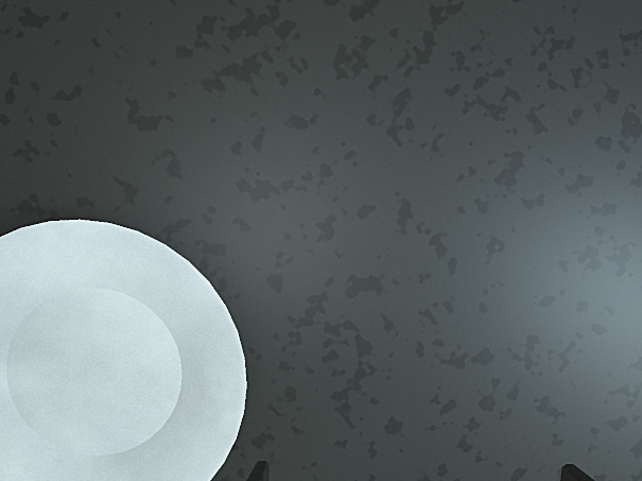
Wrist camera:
left or right of the jaws: the plate at (111, 368) -> Left.
How far away along the pointing direction is the spot at pixel (360, 112) from the gripper fingertips? Measure in mm. Roughly is fine. -> 98mm.
Does the TCP fall short of the plate at (111, 368) after 100mm along its heading? Yes or no? -> No.
Tell me how much farther the gripper must advance to line up with the spot at pixel (506, 228). Measure in mm. Roughly is fine. -> 95mm.
How far ahead of the fingertips, along the approach axis, is the spot at pixel (640, 262)? Measure in mm. Roughly is fine. -> 96mm.
You're trying to reach the spot at pixel (640, 262). Move left or right? -> Right.
